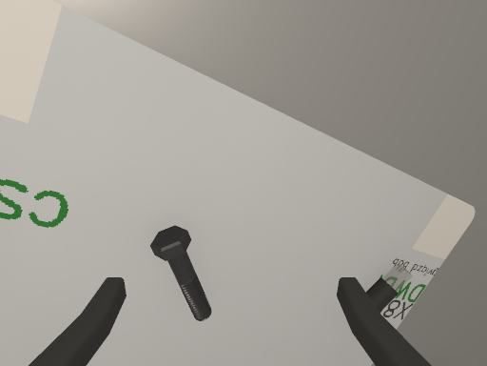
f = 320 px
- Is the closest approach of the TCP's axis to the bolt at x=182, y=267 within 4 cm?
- Yes.
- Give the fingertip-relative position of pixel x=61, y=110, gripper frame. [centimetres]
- Left by 6.3 cm; up by 6.2 cm; forward by 2.6 cm.
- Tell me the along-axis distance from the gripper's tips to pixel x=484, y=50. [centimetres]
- Approximately 8.8 cm.
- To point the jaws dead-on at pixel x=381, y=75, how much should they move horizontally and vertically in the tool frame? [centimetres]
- Right by 7.5 cm; up by 7.1 cm.
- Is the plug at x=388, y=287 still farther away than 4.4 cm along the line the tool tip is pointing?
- Yes.
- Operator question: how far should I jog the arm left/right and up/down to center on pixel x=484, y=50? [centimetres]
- Right by 13.7 cm; up by 8.2 cm.
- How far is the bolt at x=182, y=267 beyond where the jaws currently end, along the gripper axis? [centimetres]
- Approximately 2.7 cm.
